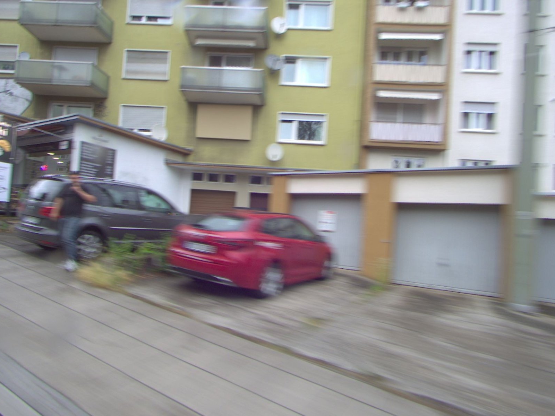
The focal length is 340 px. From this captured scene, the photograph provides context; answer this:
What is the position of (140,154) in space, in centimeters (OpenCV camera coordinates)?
(-598, -223, 1476)

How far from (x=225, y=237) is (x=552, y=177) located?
699 inches

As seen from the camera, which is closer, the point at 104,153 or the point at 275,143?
the point at 104,153

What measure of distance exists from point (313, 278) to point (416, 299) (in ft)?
7.11

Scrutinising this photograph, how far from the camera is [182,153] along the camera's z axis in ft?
55.4

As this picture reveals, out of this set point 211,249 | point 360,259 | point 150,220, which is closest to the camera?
point 211,249

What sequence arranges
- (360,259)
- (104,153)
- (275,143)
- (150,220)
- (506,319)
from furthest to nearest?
(275,143)
(104,153)
(360,259)
(150,220)
(506,319)

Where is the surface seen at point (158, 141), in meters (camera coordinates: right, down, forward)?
(-5.30, -2.85, 15.13)

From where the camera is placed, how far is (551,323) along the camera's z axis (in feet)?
20.9

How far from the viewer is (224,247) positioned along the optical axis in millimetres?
5154

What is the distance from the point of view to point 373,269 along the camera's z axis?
9252 mm

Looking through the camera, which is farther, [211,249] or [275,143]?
[275,143]

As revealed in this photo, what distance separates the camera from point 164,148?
52.3ft

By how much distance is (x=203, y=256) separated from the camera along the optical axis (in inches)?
209

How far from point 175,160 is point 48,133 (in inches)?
207

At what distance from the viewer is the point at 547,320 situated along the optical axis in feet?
21.8

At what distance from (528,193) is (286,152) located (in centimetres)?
1104

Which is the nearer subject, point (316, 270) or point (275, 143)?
point (316, 270)

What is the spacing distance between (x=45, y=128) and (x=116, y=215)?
8623mm

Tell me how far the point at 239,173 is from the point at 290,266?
11115 millimetres

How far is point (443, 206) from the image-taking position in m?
8.99

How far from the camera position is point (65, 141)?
12987 millimetres

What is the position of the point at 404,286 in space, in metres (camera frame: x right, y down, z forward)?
(3.18, 1.89, 8.64)
